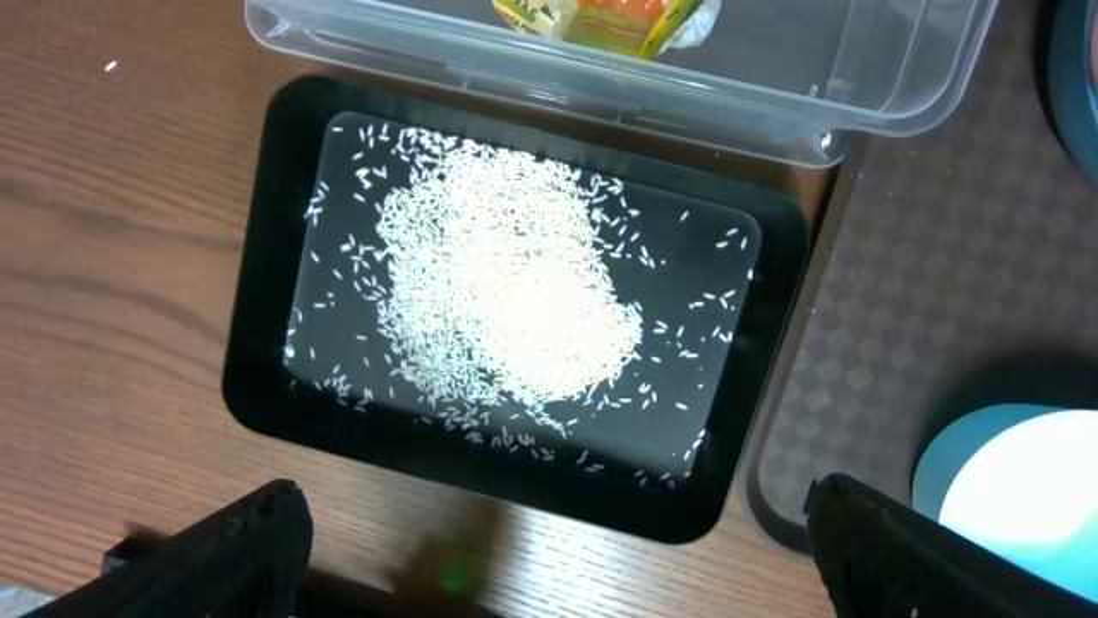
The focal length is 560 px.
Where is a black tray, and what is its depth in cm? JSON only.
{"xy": [664, 512], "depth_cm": 31.3}
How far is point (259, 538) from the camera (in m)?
0.081
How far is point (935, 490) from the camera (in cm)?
29.3
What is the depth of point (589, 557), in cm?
33.5
